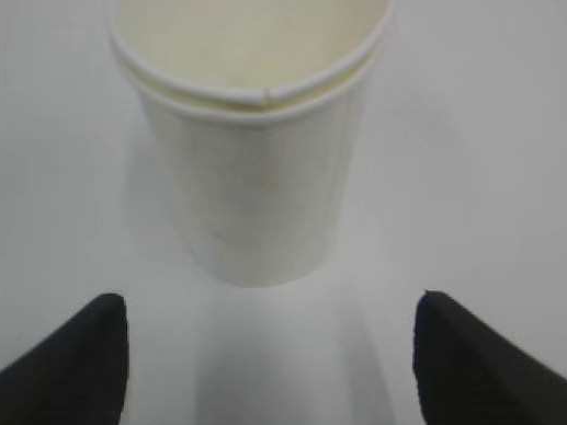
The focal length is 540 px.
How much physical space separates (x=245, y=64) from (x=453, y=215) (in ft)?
0.293

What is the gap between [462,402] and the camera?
98 mm

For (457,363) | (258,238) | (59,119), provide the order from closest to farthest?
(457,363) < (258,238) < (59,119)

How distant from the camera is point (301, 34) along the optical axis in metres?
0.159

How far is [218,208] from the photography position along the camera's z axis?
13.5 centimetres

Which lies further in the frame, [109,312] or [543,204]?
[543,204]

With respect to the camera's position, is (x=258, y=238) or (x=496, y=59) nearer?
(x=258, y=238)

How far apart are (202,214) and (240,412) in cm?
5.5

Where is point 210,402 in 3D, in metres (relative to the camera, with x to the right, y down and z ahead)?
(-0.020, 0.052, 0.149)

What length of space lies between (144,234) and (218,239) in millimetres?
47

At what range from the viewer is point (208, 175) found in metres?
0.122

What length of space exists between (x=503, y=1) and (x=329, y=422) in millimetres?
240

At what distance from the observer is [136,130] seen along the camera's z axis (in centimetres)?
21.9

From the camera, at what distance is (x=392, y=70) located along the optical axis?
248 mm

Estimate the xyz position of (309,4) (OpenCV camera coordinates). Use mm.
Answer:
(8, -59, 153)

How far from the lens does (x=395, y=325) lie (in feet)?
0.542

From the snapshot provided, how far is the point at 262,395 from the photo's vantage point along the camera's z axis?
0.495 feet

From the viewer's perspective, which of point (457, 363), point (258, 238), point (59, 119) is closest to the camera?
point (457, 363)

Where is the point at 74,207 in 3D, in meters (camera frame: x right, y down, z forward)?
(-0.076, -0.002, 0.192)

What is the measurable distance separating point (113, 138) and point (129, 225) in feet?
0.155

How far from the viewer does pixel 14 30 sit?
0.266 m

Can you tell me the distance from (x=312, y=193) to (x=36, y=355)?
0.234 feet

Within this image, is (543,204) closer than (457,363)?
No
